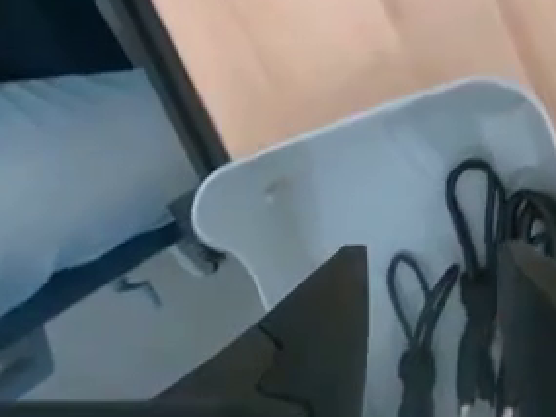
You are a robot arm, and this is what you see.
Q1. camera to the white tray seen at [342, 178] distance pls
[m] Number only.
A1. 0.310

